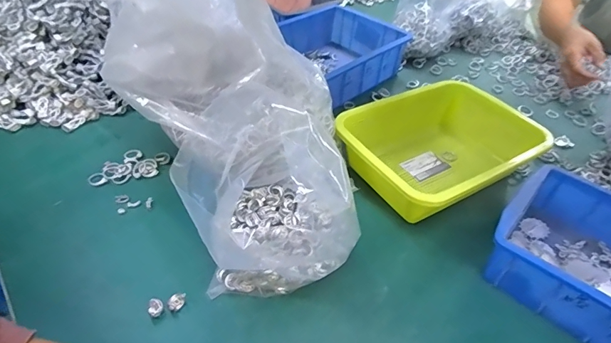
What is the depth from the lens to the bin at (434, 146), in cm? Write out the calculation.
Edges: (367, 183), (515, 109)
Physical size parallel to the image plane: about 23.7 cm
Size in pixels = sqrt((515 - 367)^2 + (183 - 109)^2) = 165 px
Focal length: about 400 px
Distance from the camera = focal length * physical size / size in pixels = 400 * 23.7 / 165 = 57.5 cm
